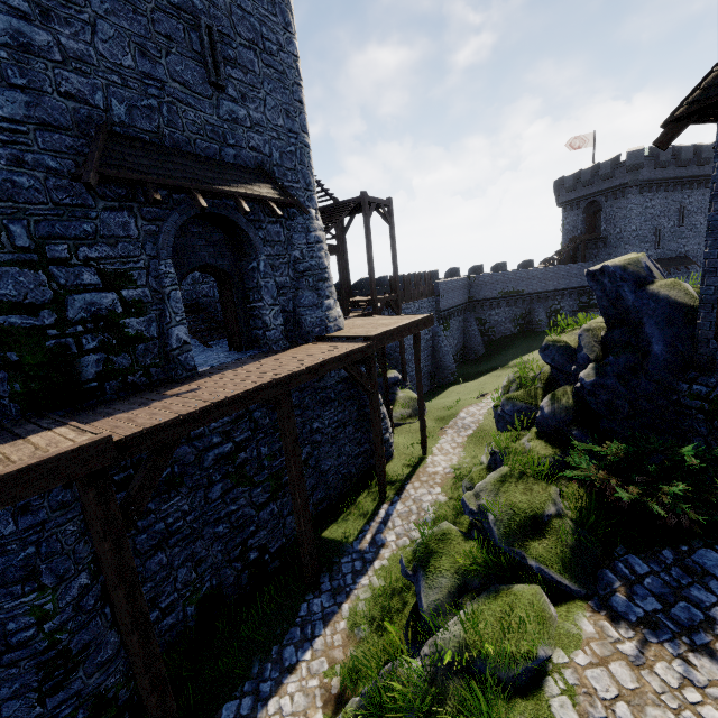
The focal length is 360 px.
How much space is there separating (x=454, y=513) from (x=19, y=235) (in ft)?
41.4

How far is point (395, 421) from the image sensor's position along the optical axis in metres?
20.2

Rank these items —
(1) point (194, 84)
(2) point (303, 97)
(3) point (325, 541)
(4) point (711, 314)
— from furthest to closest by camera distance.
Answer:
1. (2) point (303, 97)
2. (3) point (325, 541)
3. (1) point (194, 84)
4. (4) point (711, 314)

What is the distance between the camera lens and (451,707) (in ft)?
16.0

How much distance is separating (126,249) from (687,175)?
50.3 m

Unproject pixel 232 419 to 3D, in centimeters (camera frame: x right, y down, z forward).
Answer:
(-353, 168, 1005)

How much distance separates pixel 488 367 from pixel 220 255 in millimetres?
27261

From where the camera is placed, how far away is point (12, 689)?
5914 millimetres

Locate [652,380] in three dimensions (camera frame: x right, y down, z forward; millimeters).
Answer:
(6857, 511, 8391)

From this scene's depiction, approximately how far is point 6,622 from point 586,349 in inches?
532

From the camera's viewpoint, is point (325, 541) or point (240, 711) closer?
point (240, 711)

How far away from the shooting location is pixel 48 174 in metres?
7.01

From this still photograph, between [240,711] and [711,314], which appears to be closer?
[240,711]

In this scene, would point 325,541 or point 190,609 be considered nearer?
point 190,609

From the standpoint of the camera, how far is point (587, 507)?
743cm

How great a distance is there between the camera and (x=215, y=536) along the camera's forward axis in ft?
30.3

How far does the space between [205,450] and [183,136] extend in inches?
318

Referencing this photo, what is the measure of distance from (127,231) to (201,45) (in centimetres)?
563

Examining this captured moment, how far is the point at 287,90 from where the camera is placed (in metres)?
12.0

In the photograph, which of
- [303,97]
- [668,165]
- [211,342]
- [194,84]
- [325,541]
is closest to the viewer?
[194,84]

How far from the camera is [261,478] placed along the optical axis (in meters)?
10.6

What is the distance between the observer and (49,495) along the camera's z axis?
654cm

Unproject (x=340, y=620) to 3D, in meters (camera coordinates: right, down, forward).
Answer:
(-0.44, 6.23, 8.54)
